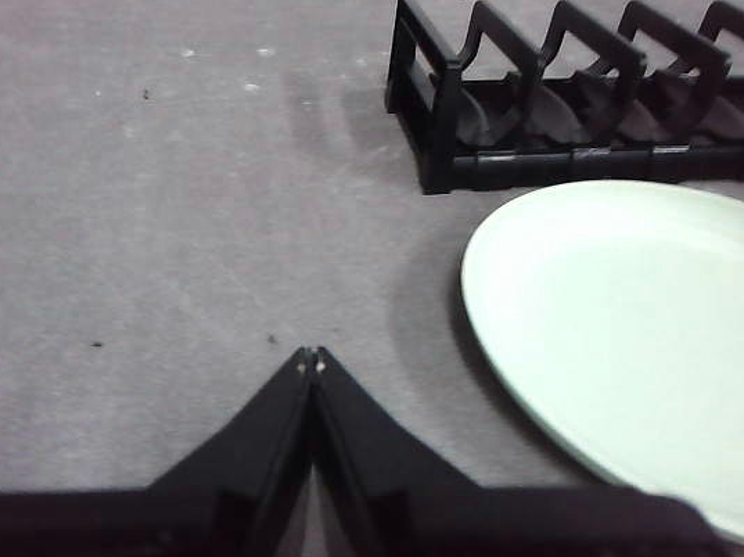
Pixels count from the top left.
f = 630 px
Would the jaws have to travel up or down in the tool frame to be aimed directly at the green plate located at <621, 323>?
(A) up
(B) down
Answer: (B) down
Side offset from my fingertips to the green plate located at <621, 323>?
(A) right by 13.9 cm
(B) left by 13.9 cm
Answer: (A) right by 13.9 cm
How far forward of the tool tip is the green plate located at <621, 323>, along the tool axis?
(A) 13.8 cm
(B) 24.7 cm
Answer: (A) 13.8 cm
